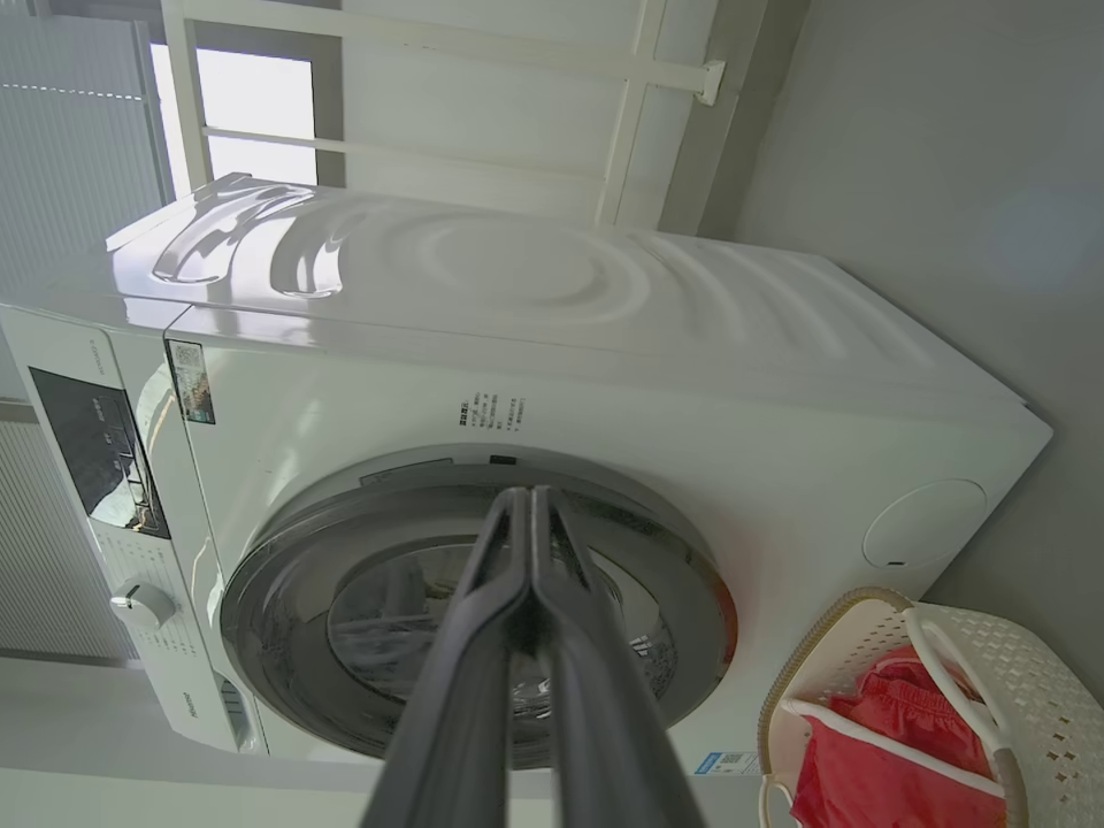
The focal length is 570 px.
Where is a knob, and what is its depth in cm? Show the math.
Position in the image: (142, 605)
Edges: (120, 587), (164, 622)
Apparent size = √((164 − 120)² + (622 − 587)²) = 56 px
Real size ≈ 5.5 cm
Distance = focal length × real size / apparent size = 570 × 5.5 / 56 = 56.0 cm
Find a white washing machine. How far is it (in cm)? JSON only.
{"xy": [326, 360], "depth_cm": 39.9}
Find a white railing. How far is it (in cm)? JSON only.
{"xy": [633, 64], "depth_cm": 106.3}
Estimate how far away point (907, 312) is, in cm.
63.8
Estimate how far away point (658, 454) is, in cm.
44.1
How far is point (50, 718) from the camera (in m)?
1.829
